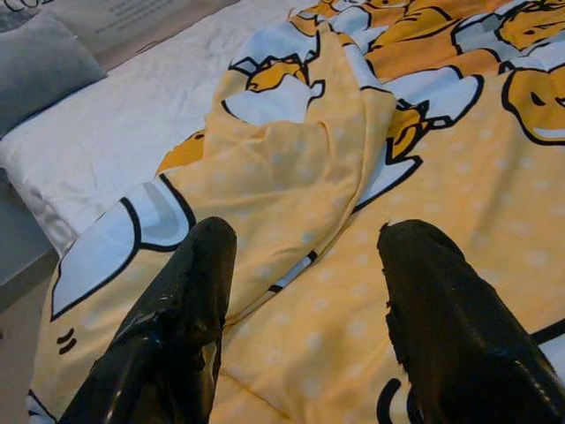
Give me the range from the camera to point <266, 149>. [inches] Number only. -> 12.6
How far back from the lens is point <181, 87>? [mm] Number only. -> 748
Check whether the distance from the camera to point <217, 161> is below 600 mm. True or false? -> true
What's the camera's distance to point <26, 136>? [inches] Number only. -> 35.9
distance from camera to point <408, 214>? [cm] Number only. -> 25.9
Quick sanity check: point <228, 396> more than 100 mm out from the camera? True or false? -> true
